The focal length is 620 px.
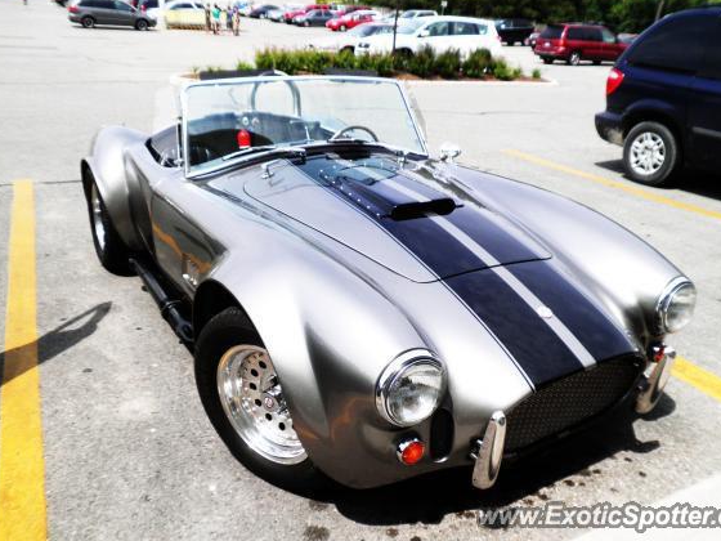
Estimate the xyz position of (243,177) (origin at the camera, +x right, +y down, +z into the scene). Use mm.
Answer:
(-607, -487, 3229)

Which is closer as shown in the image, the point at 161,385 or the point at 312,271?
the point at 312,271

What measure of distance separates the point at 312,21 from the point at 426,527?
141 ft

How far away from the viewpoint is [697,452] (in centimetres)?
272

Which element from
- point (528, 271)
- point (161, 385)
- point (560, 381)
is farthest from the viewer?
point (161, 385)

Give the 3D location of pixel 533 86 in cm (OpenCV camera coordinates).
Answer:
(488, -517, 1724)

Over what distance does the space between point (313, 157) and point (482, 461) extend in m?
1.98

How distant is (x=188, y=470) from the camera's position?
2.56 meters

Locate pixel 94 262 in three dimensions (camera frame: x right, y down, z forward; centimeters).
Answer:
(-200, -6, 470)

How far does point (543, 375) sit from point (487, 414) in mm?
259

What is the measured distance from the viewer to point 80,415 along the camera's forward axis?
9.53ft

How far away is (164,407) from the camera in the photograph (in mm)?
2979

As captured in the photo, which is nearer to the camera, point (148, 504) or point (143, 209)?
point (148, 504)

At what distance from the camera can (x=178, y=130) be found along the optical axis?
3626 millimetres

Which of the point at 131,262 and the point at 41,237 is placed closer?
the point at 131,262

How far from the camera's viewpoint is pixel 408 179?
129 inches

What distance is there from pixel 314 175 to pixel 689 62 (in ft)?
18.2

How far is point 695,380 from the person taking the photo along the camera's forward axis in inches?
129

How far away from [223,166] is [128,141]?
4.31 ft

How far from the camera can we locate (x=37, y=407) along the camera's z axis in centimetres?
295

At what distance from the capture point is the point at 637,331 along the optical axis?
2618 millimetres

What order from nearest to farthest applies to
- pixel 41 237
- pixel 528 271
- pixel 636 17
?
pixel 528 271, pixel 41 237, pixel 636 17

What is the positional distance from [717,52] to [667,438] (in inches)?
211
